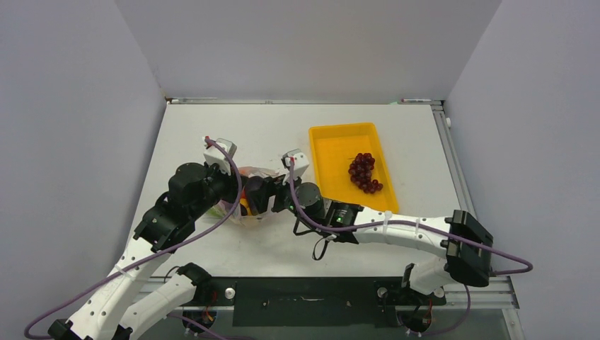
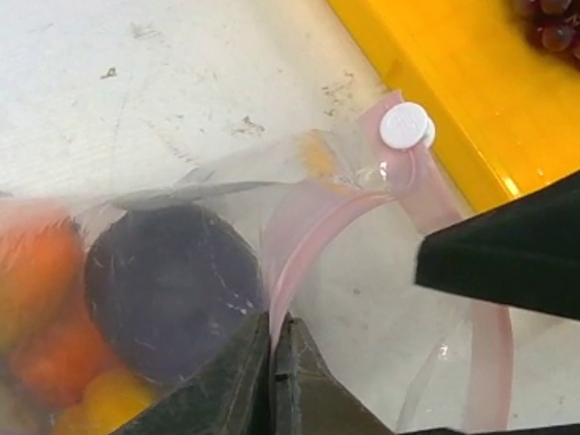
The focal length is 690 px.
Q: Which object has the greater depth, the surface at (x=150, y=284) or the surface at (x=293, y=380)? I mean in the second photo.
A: the surface at (x=150, y=284)
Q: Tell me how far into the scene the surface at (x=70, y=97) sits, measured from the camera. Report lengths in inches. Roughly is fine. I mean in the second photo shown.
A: about 17 inches
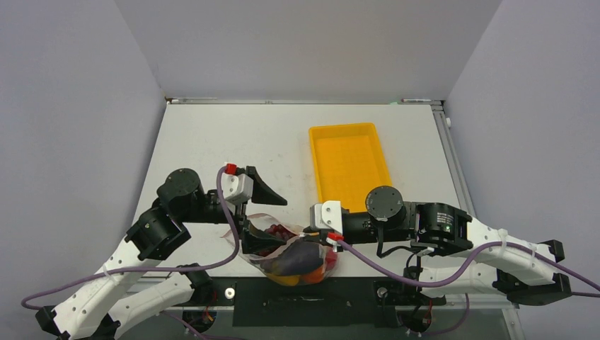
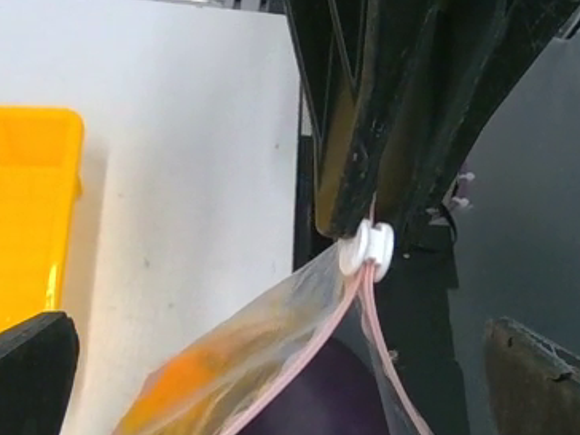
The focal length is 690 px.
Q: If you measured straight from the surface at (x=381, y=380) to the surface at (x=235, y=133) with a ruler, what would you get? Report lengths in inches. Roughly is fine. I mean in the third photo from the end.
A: about 7 inches
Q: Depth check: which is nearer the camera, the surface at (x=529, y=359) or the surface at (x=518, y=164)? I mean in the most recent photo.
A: the surface at (x=529, y=359)
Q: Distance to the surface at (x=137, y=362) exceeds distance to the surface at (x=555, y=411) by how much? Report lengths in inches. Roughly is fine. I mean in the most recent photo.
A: about 16 inches
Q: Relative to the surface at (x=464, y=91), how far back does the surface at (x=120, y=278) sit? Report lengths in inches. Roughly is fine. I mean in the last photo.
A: about 15 inches
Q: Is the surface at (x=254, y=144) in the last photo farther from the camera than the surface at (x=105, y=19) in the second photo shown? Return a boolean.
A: true
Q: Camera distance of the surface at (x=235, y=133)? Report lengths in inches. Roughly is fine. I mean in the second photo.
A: about 18 inches
